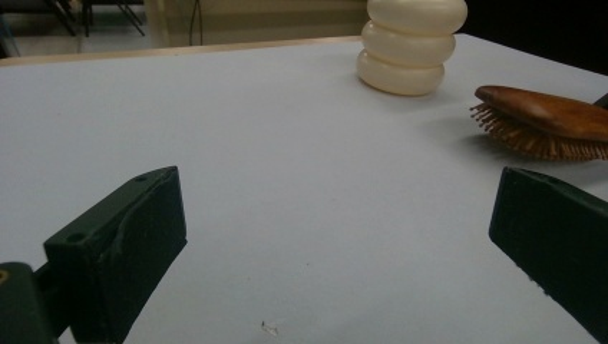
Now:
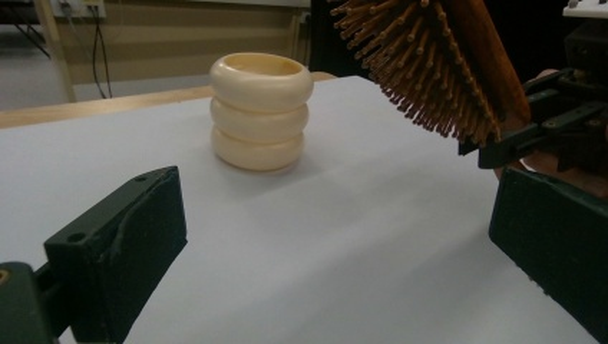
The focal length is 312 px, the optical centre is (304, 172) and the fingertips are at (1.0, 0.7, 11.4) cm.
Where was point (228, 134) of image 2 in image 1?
[378, 56]
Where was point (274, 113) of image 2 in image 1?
[427, 36]
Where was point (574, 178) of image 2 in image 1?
out of view
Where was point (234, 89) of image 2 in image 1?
[393, 10]
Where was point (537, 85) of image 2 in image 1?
out of view
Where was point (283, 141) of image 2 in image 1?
[430, 66]
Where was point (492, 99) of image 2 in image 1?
out of view
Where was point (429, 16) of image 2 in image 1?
out of view
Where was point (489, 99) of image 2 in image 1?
out of view
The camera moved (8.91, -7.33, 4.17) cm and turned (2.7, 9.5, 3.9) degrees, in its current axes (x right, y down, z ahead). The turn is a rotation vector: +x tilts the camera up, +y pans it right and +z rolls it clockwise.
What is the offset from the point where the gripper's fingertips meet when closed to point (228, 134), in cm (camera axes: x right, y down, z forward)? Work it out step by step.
In image 1: (378, 56)
Lens distortion: small
Without the rotation = (378, 56) rotated by (-2.7, -9.5, -3.9) degrees = (317, 72)
Disparity in x = 317 - 228 = 89 px
Pixels from centre = 317 - 304 = 13 px
Depth = (focal length × move right - pixels from centre × move ahead) / disparity = (312 × 8.91 - 13 × 4.17) / 89 = (2779.92 - 54.21) / 89 = 2725.71 / 89 = 30.6 cm
Right of the camera = (x - centre x) × depth / focal length = (228 - 304) × 30.6 / 312 = -7.5 cm
Down from the camera = (y - centre y) × depth / focal length = (134 - 172) × 30.6 / 312 = -3.7 cm
Offset = (right, down, depth) - fingertips = (-7.5, -3.7, 30.6) - (1.0, 0.7, 11.4) = (-8.5, -4.4, 19.2) cm
If I closed now, would that point be between the fingertips? no
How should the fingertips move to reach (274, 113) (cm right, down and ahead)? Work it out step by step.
In image 1: (427, 36)
Lens distortion: small
Without the rotation = (427, 36) rotated by (-2.7, -9.5, -3.9) degrees = (360, 53)
Disparity in x = 360 - 274 = 86 px
Pixels from centre = 360 - 304 = 56 px
Depth = (focal length × move right - pixels from centre × move ahead) / disparity = (312 × 8.91 - 56 × 4.17) / 86 = (2779.92 - 233.52) / 86 = 2546.4 / 86 = 29.6 cm
Right of the camera = (x - centre x) × depth / focal length = (274 - 304) × 29.6 / 312 = -2.8 cm
Down from the camera = (y - centre y) × depth / focal length = (113 - 172) × 29.6 / 312 = -5.6 cm
Offset = (right, down, depth) - fingertips = (-2.8, -5.6, 29.6) - (1.0, 0.7, 11.4) = (-3.8, -6.3, 18.2) cm
If I closed now, would that point be between the fingertips? no
